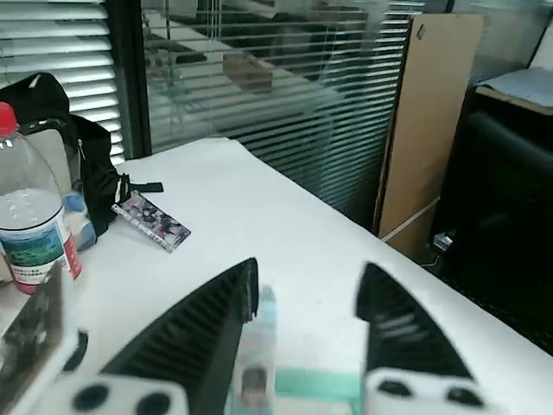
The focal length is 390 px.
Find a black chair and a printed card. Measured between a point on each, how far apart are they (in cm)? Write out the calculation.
Black chair: at (510, 207), depth ≈ 53.1 cm
Printed card: at (152, 221), depth ≈ 52.1 cm
Difference in the image plane ≈ 48.3 cm
Depth difference = 53.1 - 52.1 = 1.0 cm
Straight-line distance = √(difference in the image plane² + depth difference²) = √(48.3² + 1.0²) = 48.3 cm
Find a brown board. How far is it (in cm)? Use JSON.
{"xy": [429, 130], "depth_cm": 114.4}
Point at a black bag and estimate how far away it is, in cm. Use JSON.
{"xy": [83, 147], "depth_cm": 44.8}
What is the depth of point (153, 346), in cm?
9.0
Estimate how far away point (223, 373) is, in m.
0.097
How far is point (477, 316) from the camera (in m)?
0.473
